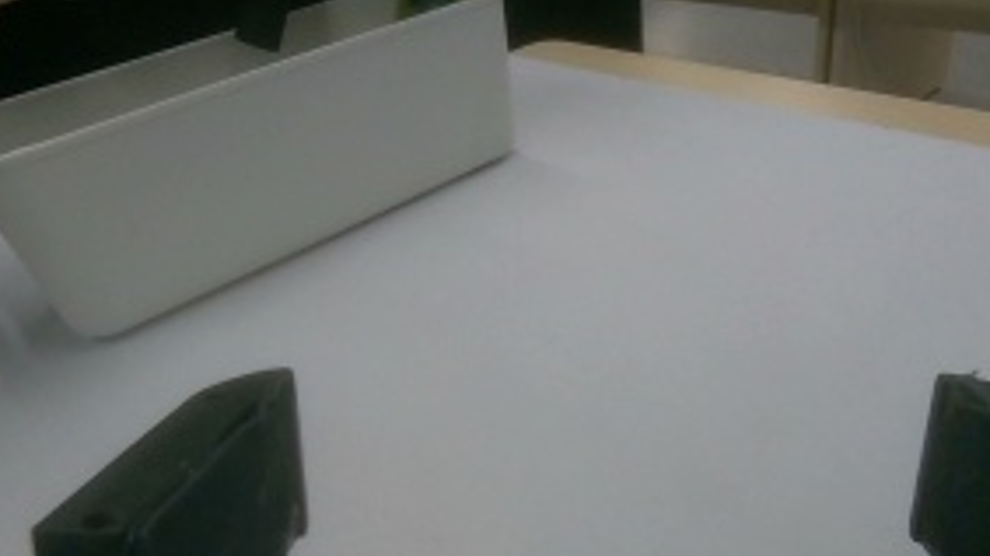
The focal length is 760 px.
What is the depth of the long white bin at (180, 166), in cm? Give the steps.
Real span ≈ 25.4 cm
Opposite edges: (3, 233), (505, 80)
Apparent span = √((505 − 3)² + (233 − 80)²) = 525 px
Distance from the camera = focal length × real span ÷ apparent span = 760 × 25.4 ÷ 525 = 36.8 cm
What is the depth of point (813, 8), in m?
1.73
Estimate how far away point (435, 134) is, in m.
0.41
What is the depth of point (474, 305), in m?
0.34
